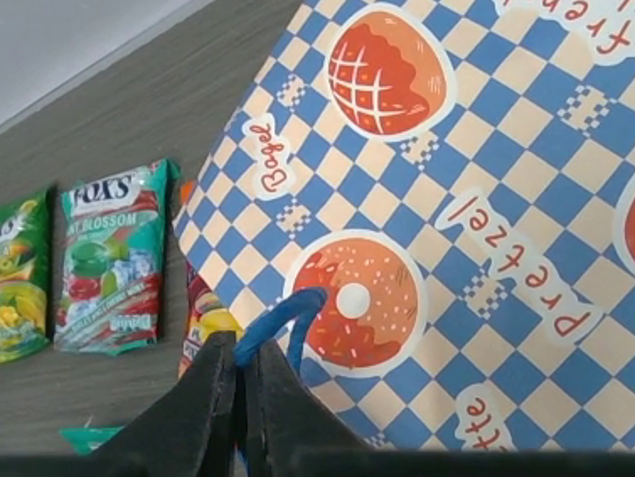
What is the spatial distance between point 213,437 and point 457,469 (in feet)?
0.194

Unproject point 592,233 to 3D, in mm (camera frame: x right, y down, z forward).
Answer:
(72, -1, 183)

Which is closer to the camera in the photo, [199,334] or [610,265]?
[610,265]

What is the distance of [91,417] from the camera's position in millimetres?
542

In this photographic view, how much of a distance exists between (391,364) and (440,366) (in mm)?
15

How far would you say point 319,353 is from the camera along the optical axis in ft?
0.706

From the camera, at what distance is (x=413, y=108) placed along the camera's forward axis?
21.6 centimetres

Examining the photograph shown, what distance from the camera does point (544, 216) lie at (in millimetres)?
190

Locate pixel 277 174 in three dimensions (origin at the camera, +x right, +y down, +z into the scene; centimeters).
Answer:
(-1.5, -2.4, 24.8)

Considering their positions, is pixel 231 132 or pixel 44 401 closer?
pixel 231 132

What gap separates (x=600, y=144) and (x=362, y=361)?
0.090m

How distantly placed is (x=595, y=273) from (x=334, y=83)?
0.352ft

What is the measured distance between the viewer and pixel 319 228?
8.94 inches

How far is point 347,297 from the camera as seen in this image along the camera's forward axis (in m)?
0.214

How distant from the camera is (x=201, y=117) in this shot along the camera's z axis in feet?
1.724

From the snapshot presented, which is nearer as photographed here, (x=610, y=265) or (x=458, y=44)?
(x=610, y=265)

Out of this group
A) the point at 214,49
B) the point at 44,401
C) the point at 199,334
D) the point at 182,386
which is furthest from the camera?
the point at 44,401

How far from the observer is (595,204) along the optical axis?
183 mm

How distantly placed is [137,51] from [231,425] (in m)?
0.546

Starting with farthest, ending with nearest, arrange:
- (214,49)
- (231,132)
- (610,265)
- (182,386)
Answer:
(214,49) → (231,132) → (610,265) → (182,386)

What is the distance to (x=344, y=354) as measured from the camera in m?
0.210

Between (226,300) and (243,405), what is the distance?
0.125 meters

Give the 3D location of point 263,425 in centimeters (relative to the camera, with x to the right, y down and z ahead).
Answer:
(-0.8, 2.7, 9.4)
